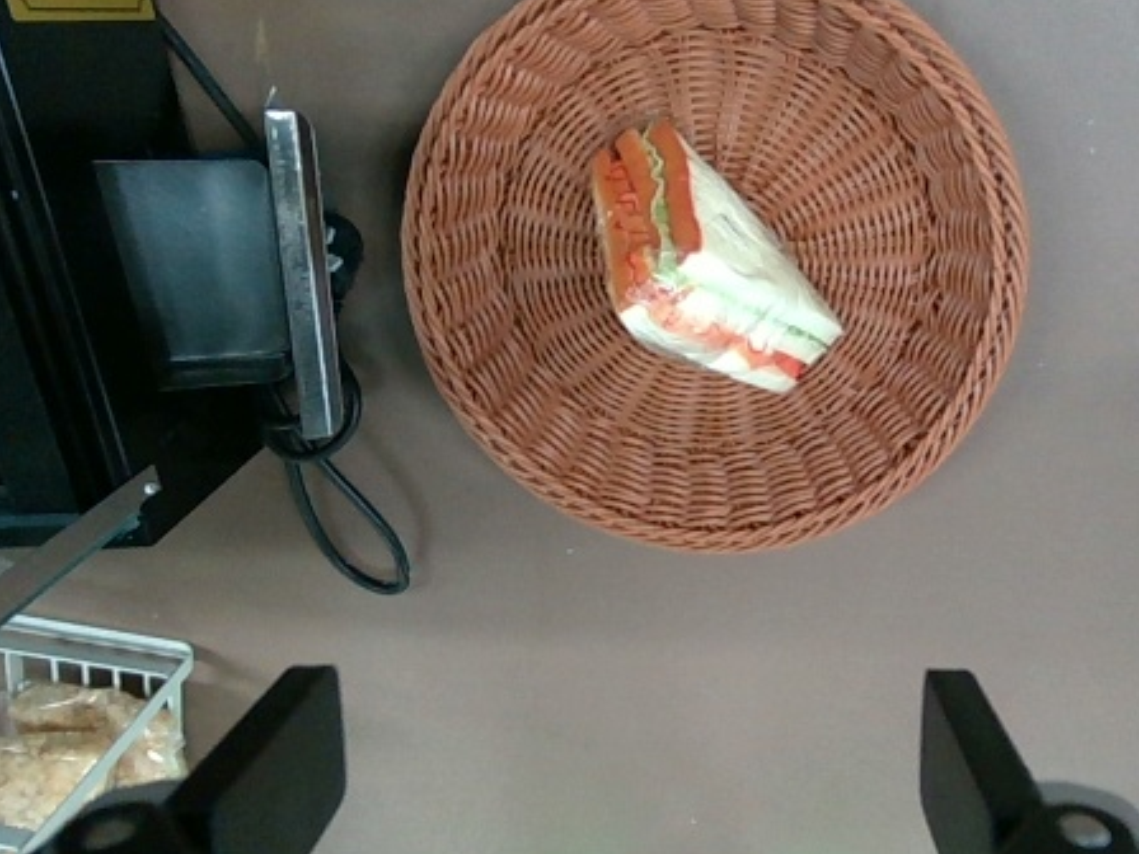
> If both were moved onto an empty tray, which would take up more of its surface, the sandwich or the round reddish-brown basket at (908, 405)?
the round reddish-brown basket
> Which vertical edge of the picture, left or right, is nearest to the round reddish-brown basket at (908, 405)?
right
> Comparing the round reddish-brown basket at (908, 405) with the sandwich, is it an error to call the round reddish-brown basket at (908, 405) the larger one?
no
